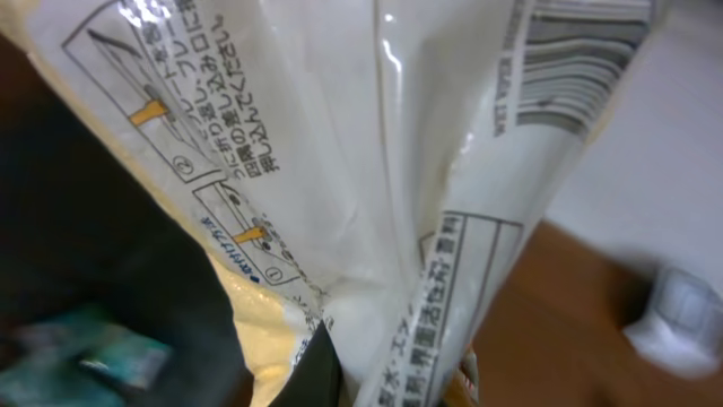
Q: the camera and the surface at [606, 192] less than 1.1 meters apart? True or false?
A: True.
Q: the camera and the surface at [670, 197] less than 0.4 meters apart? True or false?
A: False.
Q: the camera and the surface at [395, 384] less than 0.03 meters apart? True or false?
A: False.
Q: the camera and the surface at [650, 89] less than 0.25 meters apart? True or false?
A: False.
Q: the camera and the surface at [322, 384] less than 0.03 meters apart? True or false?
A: False.
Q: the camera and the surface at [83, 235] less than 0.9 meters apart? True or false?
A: True.
